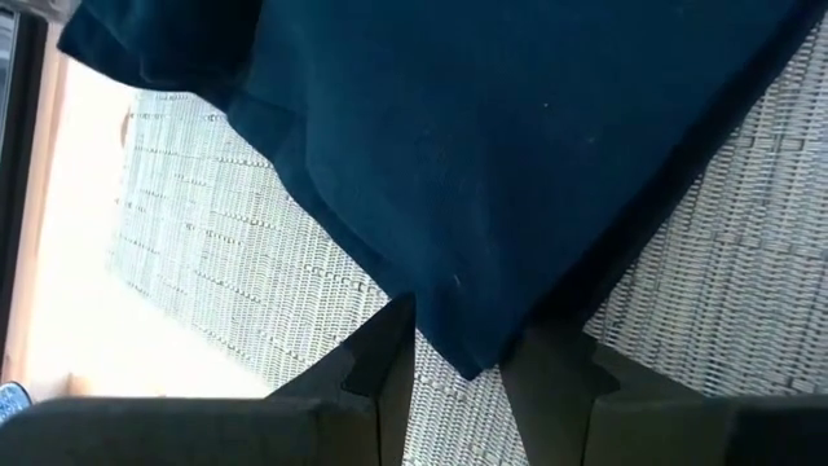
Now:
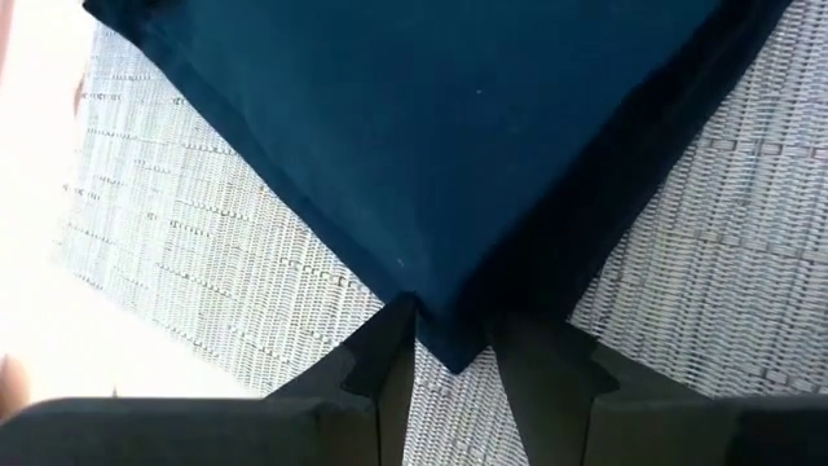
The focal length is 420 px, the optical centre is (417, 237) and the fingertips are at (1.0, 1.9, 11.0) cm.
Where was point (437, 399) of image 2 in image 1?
[453, 403]
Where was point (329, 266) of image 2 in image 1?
[349, 272]
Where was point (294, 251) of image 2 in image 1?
[317, 258]
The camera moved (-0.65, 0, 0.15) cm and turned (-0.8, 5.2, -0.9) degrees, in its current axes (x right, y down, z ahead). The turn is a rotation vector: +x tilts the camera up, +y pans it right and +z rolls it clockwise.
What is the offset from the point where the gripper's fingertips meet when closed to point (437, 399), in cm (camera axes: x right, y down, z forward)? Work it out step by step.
Same point in image 1: (453, 403)
Lens distortion: small
Without the rotation = (453, 403) rotated by (0.8, -5.2, 0.9) degrees = (412, 396)
Disparity in x = 412 - 437 = -25 px
Pixels from centre = 412 - 417 = -5 px
Depth = (focal length × move right - pixels from centre × move ahead) / disparity = (420 × (-0.65) - (-5) × 0.15) / (-25) = (-273 - (-0.75)) / (-25) = -272.25 / (-25) = 10.9 cm
Right of the camera = (x - centre x) × depth / focal length = (437 - 417) × 10.9 / 420 = 0.5 cm
Down from the camera = (y - centre y) × depth / focal length = (399 - 237) × 10.9 / 420 = 4.2 cm
Offset = (right, down, depth) - fingertips = (0.5, 4.2, 10.9) - (1.0, 1.9, 11.0) = (-0.5, 2.3, -0.1) cm
Is that point where the fingertips would close? no
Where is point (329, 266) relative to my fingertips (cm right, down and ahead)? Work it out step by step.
Same point in image 1: (349, 272)
Lens distortion: small
Without the rotation = (349, 272) rotated by (0.8, -5.2, 0.9) degrees = (309, 265)
Disparity in x = 309 - 329 = -20 px
Pixels from centre = 309 - 417 = -108 px
Depth = (focal length × move right - pixels from centre × move ahead) / disparity = (420 × (-0.65) - (-108) × 0.15) / (-20) = (-273 - (-16.2)) / (-20) = -256.8 / (-20) = 12.8 cm
Right of the camera = (x - centre x) × depth / focal length = (329 - 417) × 12.8 / 420 = -2.7 cm
Down from the camera = (y - centre y) × depth / focal length = (266 - 237) × 12.8 / 420 = 0.9 cm
Offset = (right, down, depth) - fingertips = (-2.7, 0.9, 12.8) - (1.0, 1.9, 11.0) = (-3.7, -1.0, 1.8) cm
Is that point where the fingertips would close? no
